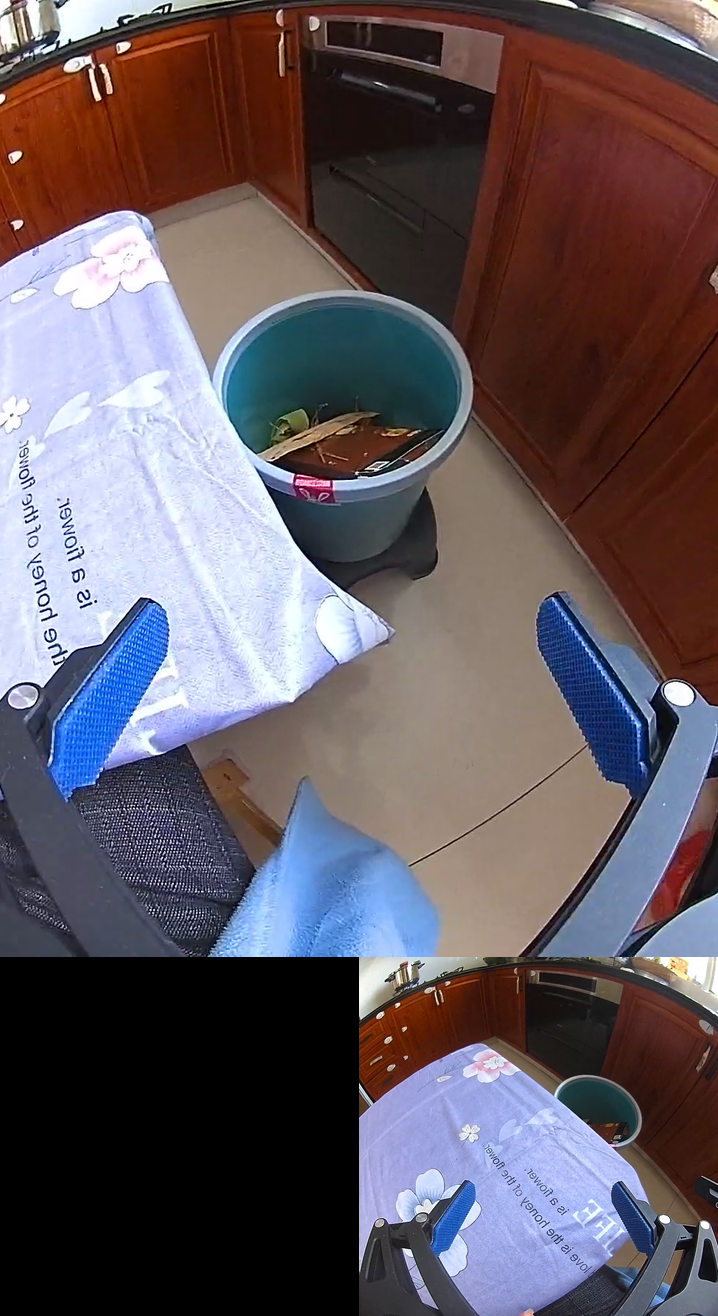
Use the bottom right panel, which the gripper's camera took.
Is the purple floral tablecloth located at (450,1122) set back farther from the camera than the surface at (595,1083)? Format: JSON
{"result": false}
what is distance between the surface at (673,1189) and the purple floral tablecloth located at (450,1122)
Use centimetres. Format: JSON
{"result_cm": 101.7}
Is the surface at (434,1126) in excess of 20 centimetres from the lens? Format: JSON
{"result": true}
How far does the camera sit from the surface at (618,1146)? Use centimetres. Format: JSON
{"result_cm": 33.2}
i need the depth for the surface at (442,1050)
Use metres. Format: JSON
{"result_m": 1.113}
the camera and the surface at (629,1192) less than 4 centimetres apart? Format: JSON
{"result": false}
